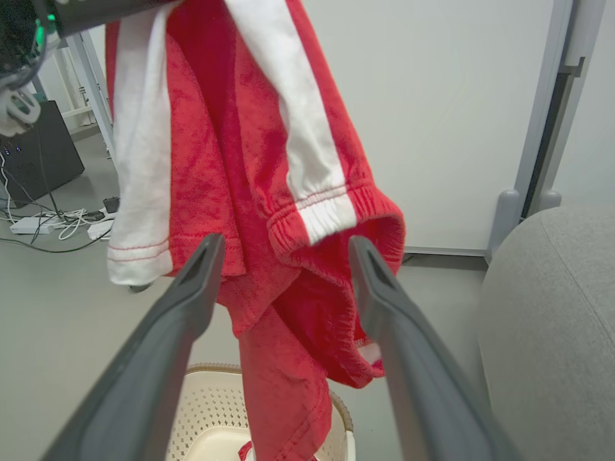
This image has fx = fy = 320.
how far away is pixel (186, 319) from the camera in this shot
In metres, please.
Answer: 0.074 m
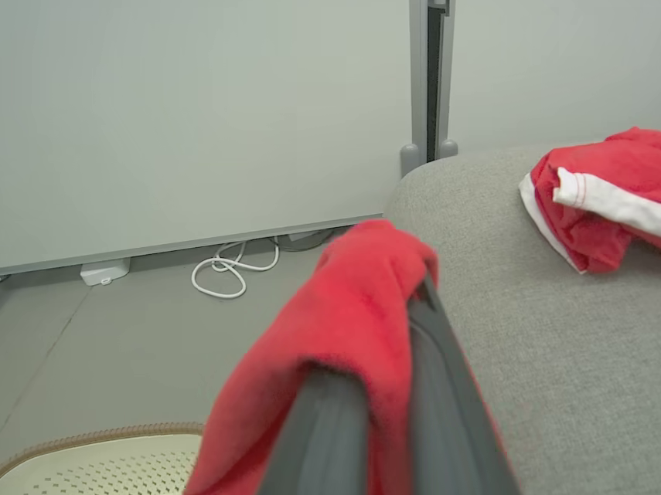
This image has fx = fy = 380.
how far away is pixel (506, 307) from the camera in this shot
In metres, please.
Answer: 0.264 m
